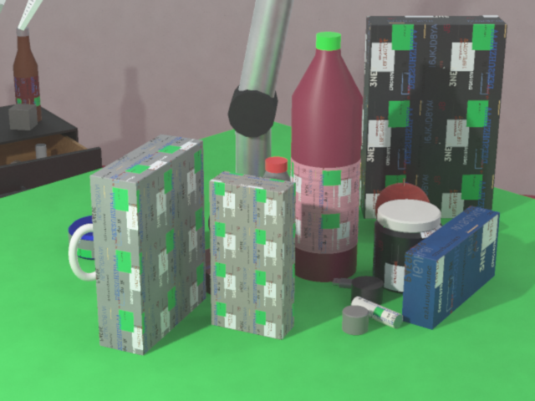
For the spot at pixel <129, 93> and the bottle at pixel <326, 164>, whose distance to the camera is larger?
(1) the bottle at pixel <326, 164> (2) the spot at pixel <129, 93>
Answer: 2
What's the difference between how far the spot at pixel <424, 69> is and how far the cylinder at pixel <355, 320> is from the camera?
(1) 0.8 feet (2) 0.4 feet
Answer: 1
How far off is the battery at pixel <379, 312> from whoever took this picture?
(1) 4.3 feet (2) 2.5 feet
Answer: 1
Depth reading at the box at pixel <432, 109>?
(1) 7.4 feet (2) 5.1 feet
Answer: 2
The spot at pixel <362, 207> is how far from the camera?
(1) 1.4 feet (2) 5.4 feet (3) 2.7 feet
Answer: 2
Taking depth into account, what's the distance between the cylinder at pixel <355, 320> and the bottle at pixel <326, 164>?
(1) 2.8 feet (2) 1.4 feet (3) 0.7 feet (4) 0.3 feet
Answer: 3
What distance is there between the battery at pixel <379, 312> and the box at pixel <432, 109>?
(1) 1.2 feet (2) 1.8 feet (3) 3.8 feet (4) 2.6 feet
Answer: 1
